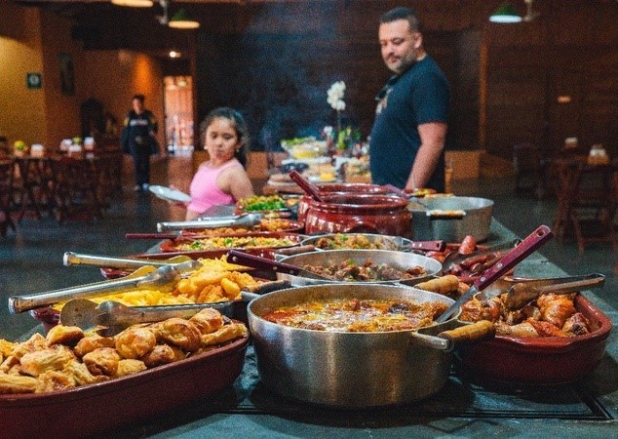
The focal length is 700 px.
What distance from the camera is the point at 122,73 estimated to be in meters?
15.2

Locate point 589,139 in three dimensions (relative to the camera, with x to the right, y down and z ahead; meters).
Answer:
(5.35, -1.52, 13.45)

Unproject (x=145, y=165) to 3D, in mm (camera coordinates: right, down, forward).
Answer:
(-2759, -914, 11906)

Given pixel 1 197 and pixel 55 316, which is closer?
pixel 55 316

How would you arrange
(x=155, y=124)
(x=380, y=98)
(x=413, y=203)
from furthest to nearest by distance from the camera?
(x=155, y=124) > (x=380, y=98) > (x=413, y=203)

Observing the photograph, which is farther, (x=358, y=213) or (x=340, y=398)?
(x=358, y=213)

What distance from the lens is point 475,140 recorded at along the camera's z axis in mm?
13992

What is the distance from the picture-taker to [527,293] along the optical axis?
4.48 ft

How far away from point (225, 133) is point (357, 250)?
2137mm

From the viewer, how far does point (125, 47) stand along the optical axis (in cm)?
1439

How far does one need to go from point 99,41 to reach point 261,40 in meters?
3.34

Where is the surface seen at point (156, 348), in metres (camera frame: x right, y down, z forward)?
(-0.24, 0.20, 1.09)

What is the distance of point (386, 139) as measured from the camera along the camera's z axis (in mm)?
3307

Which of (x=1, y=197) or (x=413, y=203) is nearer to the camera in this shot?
(x=413, y=203)

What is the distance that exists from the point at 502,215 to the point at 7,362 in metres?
8.12

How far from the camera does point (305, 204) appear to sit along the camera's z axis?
89.7 inches

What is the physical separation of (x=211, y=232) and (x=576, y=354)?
142 cm

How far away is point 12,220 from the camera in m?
8.03

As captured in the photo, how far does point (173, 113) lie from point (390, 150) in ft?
67.1

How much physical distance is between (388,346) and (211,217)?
1840 mm

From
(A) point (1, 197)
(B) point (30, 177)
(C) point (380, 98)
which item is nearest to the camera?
(C) point (380, 98)

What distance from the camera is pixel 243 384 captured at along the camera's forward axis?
1.25 metres

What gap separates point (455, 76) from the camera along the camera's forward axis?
14664 millimetres
